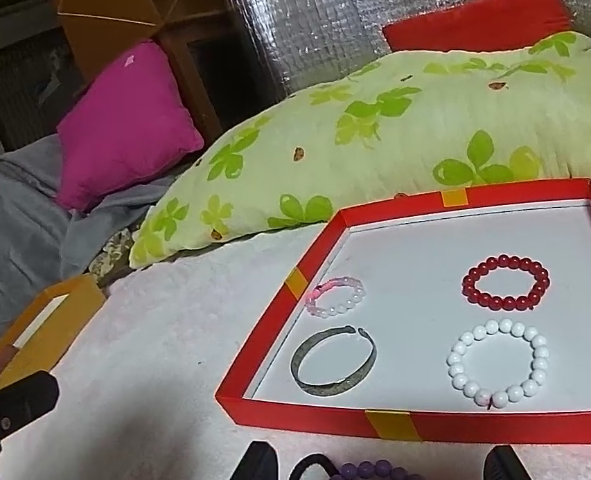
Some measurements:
Prompt: How far away from the viewer does the surface at (x=445, y=12) sit? Answer in a sentence.
Response: In this image, the depth of the surface at (x=445, y=12) is roughly 82.9 cm.

Prompt: How far away from the viewer does the surface at (x=542, y=78) sit? Answer in a sentence.
Response: In this image, the depth of the surface at (x=542, y=78) is roughly 40.9 cm.

Prompt: How far away from the viewer does the surface at (x=247, y=409) sit? Answer in a sentence.
Response: In this image, the depth of the surface at (x=247, y=409) is roughly 26.1 cm.

Prompt: How far away from the viewer does the surface at (x=260, y=324) sit? Answer in a sentence.
Response: In this image, the depth of the surface at (x=260, y=324) is roughly 32.8 cm.

Prompt: How far away from the viewer does the surface at (x=30, y=248) sit? Answer in a sentence.
Response: In this image, the depth of the surface at (x=30, y=248) is roughly 80.7 cm.

Prompt: How far away from the viewer does the surface at (x=82, y=339) sit? Answer in a sentence.
Response: In this image, the depth of the surface at (x=82, y=339) is roughly 58.6 cm.

Prompt: How far away from the viewer does the surface at (x=33, y=467) sit? Answer in a sentence.
Response: Seen from the camera, the surface at (x=33, y=467) lies at a depth of 35.9 cm.

